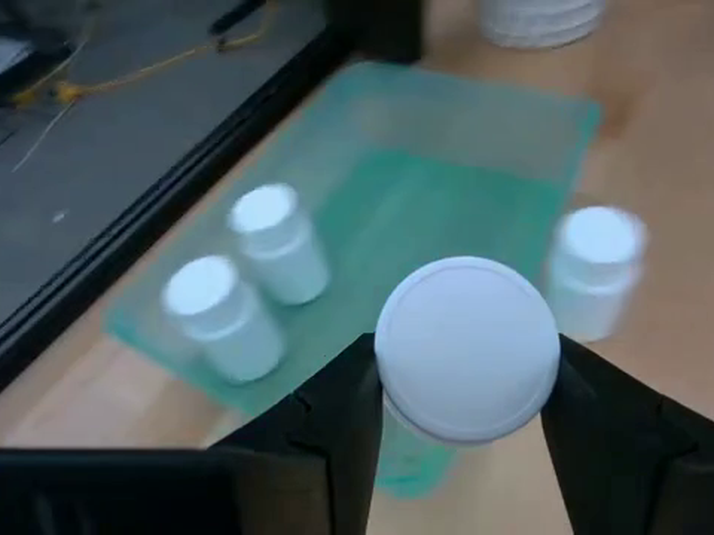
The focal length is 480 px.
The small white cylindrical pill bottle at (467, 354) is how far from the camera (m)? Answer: Around 0.090 m.
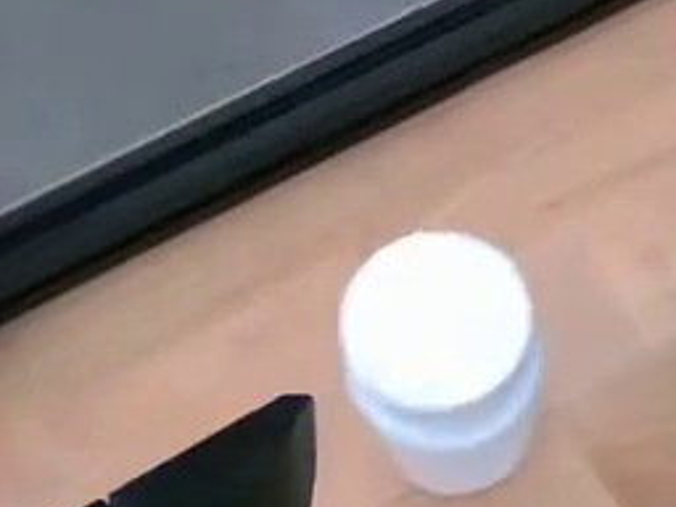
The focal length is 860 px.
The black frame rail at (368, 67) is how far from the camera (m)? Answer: Around 0.261 m.
